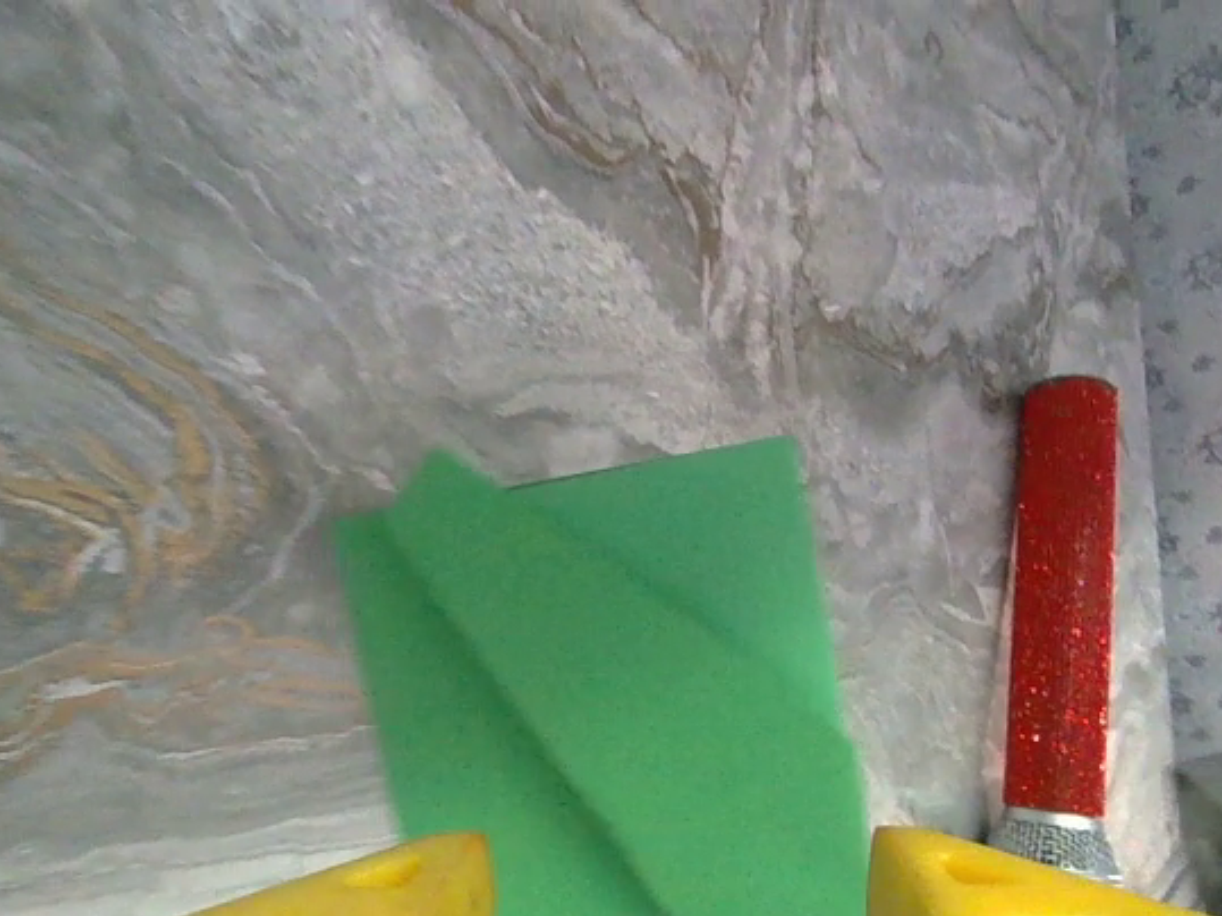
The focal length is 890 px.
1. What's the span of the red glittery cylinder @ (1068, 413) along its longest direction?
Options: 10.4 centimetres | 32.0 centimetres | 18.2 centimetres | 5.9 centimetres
18.2 centimetres
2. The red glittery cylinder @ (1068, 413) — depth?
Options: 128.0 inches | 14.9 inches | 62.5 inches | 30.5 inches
14.9 inches
